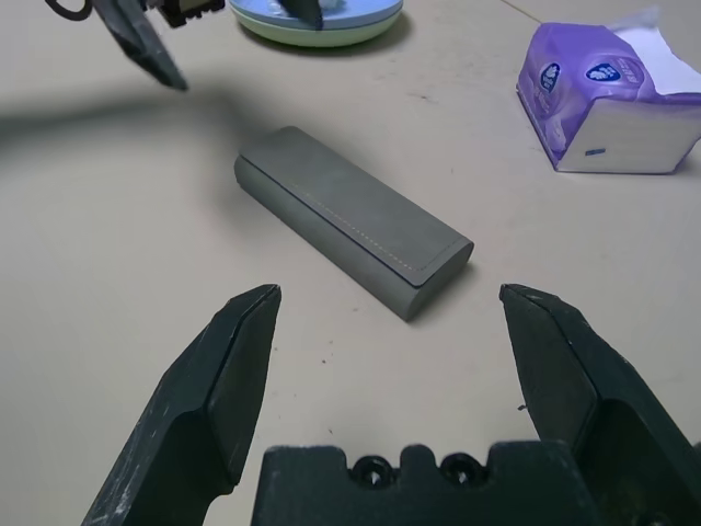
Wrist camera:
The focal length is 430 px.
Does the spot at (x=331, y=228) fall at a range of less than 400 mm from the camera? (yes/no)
yes
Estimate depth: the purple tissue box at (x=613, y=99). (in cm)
28.1 cm or so.
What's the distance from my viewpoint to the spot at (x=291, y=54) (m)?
About 0.422 m from the camera.
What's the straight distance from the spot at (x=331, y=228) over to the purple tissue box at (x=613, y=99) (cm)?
Just about 20.7 cm.
